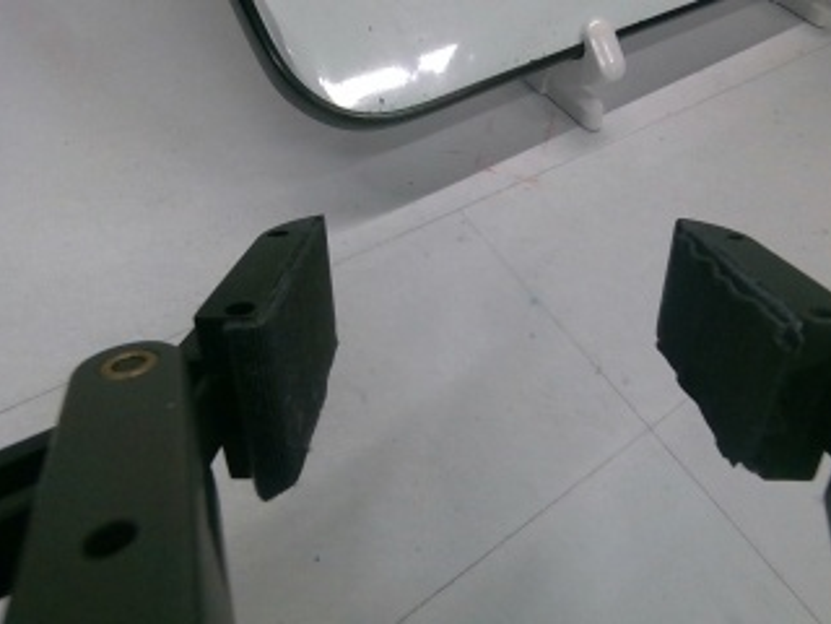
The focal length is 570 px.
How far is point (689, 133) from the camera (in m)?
0.230
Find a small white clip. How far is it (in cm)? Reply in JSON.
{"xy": [567, 84], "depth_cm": 21.8}
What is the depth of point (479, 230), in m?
0.187
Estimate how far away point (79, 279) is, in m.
0.159
